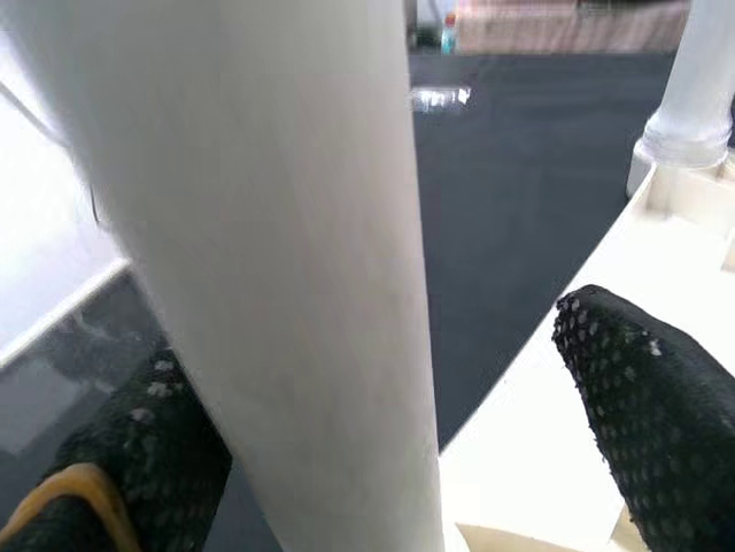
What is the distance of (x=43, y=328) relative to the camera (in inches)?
10.81

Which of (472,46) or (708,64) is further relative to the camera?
(472,46)

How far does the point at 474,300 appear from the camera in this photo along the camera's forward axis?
0.848 ft

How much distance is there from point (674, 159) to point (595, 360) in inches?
11.10

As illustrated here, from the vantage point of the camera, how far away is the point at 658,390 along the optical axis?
0.221 ft

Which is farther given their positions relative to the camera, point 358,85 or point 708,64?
point 708,64

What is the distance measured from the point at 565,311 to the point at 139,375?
0.079 metres

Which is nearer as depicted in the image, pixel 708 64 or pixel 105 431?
pixel 105 431

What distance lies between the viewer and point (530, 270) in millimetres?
275

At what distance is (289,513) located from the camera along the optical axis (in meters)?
0.075

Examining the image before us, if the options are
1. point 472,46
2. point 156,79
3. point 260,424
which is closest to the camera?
point 156,79

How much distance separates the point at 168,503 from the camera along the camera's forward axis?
61mm

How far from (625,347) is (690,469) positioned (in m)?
0.020

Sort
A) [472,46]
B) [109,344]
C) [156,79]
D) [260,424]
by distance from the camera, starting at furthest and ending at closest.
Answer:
[472,46]
[109,344]
[260,424]
[156,79]

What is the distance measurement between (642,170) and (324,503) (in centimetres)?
32.3

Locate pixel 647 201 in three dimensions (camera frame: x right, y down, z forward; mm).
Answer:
(186, -45, 310)

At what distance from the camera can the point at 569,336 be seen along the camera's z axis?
0.093 m

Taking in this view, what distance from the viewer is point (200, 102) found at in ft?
0.137

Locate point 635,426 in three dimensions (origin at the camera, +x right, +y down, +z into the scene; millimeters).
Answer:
(40, 24, 70)

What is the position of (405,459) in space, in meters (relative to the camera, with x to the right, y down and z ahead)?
(0.005, 0.030, 0.072)

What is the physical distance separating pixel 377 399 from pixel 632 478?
42 mm

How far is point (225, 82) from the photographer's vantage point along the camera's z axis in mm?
41
